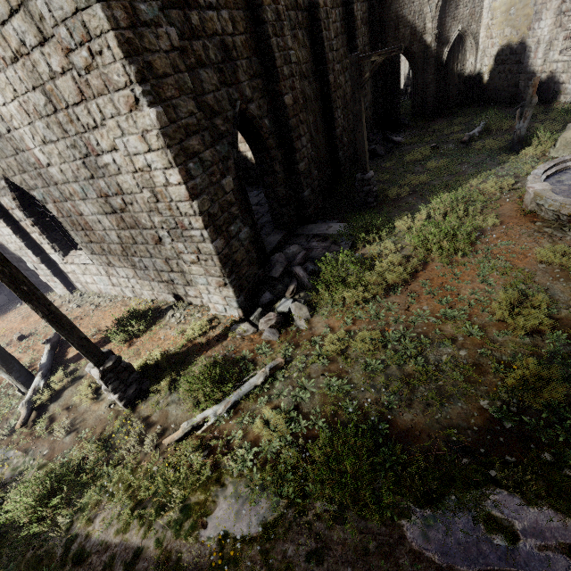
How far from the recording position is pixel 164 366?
22.4 ft

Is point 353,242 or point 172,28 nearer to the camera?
point 172,28

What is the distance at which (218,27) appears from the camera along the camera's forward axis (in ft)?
21.4

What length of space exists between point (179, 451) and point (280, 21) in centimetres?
1094

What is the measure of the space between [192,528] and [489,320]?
20.5 ft

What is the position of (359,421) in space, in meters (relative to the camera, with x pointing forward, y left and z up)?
(4.79, -1.25, -2.28)

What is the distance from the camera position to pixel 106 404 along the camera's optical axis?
6777 mm

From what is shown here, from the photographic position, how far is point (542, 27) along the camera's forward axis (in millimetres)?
14977

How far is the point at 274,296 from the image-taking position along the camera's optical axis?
25.0 ft

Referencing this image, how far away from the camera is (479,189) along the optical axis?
9.71m

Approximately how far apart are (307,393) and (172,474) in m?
2.74

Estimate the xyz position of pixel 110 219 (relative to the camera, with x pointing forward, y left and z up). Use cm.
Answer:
(797, 490, 186)

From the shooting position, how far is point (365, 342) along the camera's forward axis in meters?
5.99

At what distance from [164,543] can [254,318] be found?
4.34 m

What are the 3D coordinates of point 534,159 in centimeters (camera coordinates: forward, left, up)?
(1027, -897, 454)

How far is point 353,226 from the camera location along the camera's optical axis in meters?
9.37

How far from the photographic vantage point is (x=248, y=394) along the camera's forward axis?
584 centimetres

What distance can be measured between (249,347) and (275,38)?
8.34 meters

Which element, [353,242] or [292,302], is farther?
[353,242]

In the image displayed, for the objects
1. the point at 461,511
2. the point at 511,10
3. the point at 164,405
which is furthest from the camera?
the point at 511,10

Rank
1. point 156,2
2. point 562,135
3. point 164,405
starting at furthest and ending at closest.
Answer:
1. point 562,135
2. point 164,405
3. point 156,2

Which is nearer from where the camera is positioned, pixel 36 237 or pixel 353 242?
pixel 353 242

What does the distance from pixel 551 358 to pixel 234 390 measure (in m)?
5.71
